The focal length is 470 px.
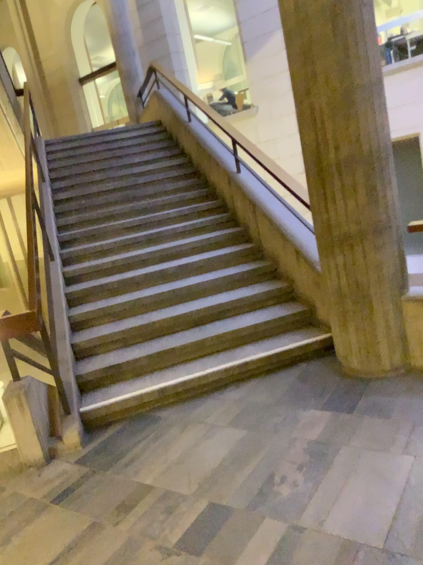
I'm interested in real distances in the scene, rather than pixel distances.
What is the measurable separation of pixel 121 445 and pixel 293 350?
1438 mm

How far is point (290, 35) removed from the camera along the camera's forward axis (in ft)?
9.16

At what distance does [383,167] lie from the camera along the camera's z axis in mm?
2850

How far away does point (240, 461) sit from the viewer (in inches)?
96.7

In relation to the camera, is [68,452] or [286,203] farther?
[286,203]

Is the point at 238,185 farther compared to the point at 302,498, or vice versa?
the point at 238,185

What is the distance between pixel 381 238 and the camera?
2922mm

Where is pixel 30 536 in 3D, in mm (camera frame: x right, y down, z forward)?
(-859, 1241, 2223)

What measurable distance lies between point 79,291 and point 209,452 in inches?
87.4

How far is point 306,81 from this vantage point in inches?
111

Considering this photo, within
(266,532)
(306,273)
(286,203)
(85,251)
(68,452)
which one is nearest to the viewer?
(266,532)

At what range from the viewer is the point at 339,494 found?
2.06 m

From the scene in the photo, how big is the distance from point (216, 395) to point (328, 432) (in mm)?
972

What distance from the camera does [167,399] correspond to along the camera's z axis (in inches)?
131

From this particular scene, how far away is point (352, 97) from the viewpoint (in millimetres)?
2727

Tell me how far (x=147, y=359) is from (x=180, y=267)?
121 centimetres

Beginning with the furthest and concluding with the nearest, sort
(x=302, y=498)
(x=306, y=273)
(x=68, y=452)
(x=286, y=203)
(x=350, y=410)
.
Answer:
(x=286, y=203)
(x=306, y=273)
(x=68, y=452)
(x=350, y=410)
(x=302, y=498)

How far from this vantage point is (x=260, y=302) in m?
4.11

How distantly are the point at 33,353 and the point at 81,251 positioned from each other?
1755mm

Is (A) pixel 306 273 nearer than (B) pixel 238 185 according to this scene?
Yes

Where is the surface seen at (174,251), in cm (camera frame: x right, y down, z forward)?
(-38, -26, 482)

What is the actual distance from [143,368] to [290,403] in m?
1.22

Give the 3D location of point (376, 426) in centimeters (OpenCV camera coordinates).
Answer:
(90, 81, 251)
